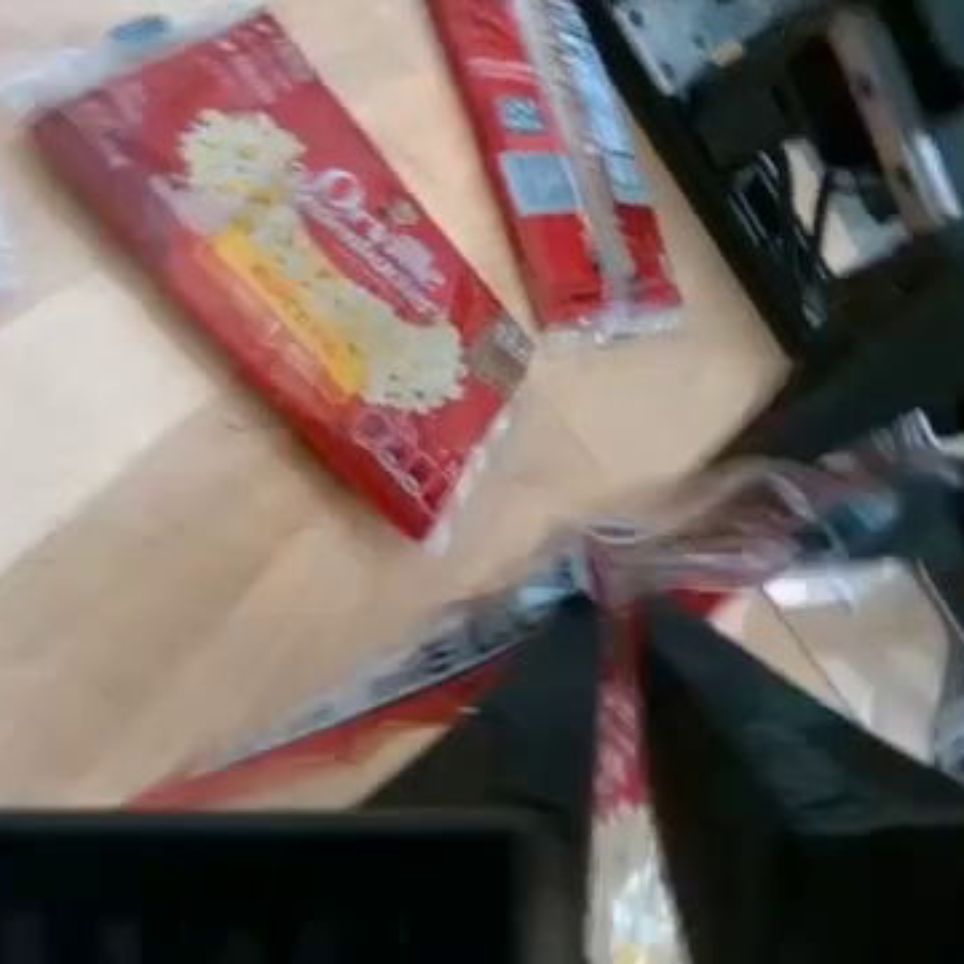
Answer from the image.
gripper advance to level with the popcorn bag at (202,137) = 18 cm
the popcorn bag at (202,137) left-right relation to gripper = left
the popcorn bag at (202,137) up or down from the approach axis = up
